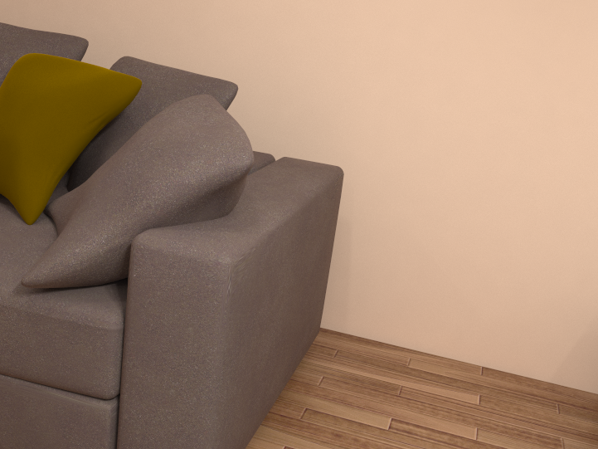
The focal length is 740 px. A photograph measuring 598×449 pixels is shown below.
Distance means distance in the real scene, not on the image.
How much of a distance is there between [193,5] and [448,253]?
1.44 metres

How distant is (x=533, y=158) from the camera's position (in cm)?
280

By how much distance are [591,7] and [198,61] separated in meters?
1.50

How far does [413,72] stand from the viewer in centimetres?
284

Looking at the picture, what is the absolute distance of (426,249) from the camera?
299cm

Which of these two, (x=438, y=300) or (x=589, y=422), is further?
(x=438, y=300)

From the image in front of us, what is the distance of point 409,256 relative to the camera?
9.90 feet

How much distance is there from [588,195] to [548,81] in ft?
1.46

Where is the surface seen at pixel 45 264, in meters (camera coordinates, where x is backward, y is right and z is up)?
(-1.73, -0.61, -0.09)

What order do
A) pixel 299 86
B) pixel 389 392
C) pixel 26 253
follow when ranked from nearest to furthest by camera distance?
pixel 26 253
pixel 389 392
pixel 299 86

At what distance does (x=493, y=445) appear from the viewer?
246 cm

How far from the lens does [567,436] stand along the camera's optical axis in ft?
8.50

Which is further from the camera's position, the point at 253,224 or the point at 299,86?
the point at 299,86

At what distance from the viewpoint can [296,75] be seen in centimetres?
296

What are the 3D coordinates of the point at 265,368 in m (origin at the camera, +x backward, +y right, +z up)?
(-2.14, -0.10, -0.42)

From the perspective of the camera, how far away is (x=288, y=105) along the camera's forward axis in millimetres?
3000

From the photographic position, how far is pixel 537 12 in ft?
8.81

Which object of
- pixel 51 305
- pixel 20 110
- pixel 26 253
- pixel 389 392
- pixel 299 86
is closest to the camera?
pixel 51 305

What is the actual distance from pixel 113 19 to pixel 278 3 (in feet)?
2.40

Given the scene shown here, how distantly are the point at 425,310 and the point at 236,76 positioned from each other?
1236 millimetres

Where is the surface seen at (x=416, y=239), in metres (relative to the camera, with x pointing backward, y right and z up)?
(-2.99, 0.47, -0.06)

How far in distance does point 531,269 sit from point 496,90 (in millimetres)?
705

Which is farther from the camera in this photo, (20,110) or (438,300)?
(438,300)
